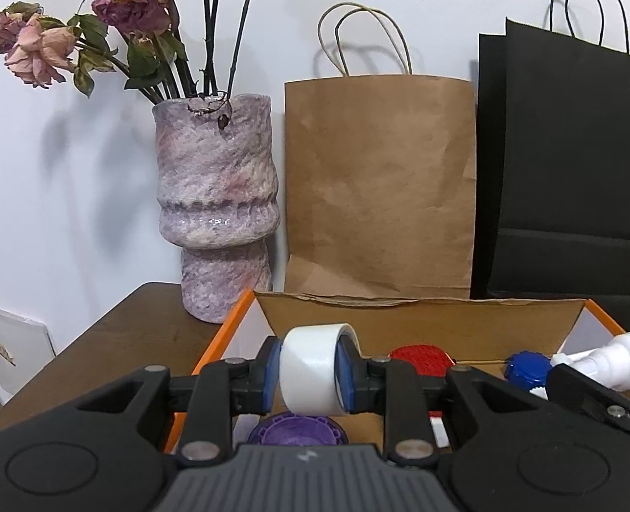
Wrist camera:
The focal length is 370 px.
(1) Which one is more in the foreground, pixel (483, 96) or pixel (534, 357)?
Solution: pixel (534, 357)
(2) distance camera pixel (376, 7)
Give it in meters. Digits only.
Solution: 0.352
(3) What's the camera depth reading for pixel (217, 117)? Give it in meters. Digits only.
Solution: 0.310
